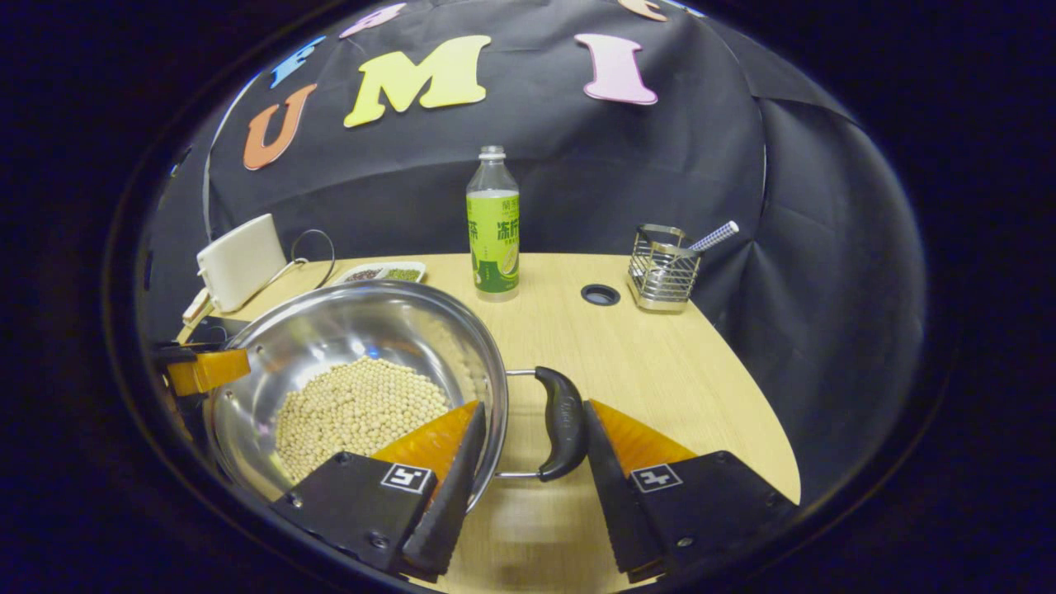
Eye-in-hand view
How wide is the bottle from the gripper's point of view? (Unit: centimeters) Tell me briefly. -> Just about 6.1 centimeters.
